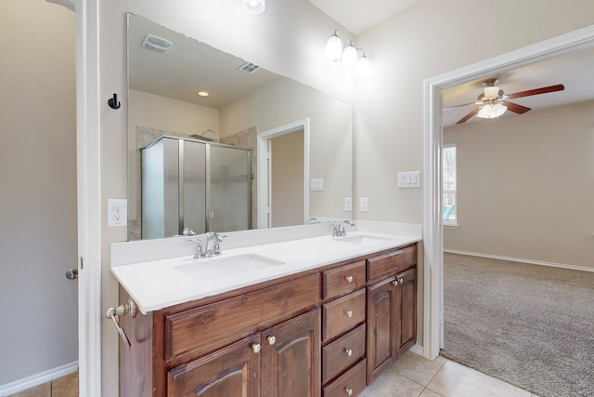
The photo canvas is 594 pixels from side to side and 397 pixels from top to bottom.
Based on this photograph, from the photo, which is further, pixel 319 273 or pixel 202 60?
pixel 202 60

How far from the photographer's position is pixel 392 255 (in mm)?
1619

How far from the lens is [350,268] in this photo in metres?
1.33

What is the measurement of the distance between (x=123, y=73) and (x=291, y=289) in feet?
3.92

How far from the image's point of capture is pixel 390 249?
1.63 metres

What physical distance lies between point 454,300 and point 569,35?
244cm

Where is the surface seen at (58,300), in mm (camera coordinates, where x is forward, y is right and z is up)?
(1631, -1490, -636)

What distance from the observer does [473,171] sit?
16.0ft

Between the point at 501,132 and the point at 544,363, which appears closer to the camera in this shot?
the point at 544,363

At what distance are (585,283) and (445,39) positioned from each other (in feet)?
12.4

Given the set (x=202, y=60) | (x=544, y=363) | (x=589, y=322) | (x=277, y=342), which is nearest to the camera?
(x=277, y=342)

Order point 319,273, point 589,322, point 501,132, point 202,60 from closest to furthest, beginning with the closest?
point 319,273 < point 202,60 < point 589,322 < point 501,132

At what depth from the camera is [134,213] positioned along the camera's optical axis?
3.87 feet

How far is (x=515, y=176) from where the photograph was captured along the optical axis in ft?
14.5

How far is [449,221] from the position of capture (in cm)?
527

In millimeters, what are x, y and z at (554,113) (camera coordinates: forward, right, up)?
(4066, 4003, 1313)

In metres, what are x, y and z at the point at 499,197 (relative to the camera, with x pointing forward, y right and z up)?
(4.60, 3.57, 0.02)

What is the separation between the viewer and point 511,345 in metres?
1.98

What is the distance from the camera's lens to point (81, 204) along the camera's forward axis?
108 centimetres

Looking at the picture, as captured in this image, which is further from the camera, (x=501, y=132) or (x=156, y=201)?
(x=501, y=132)

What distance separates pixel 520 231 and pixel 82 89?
228 inches

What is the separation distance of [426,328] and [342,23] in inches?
96.2

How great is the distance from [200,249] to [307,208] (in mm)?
950
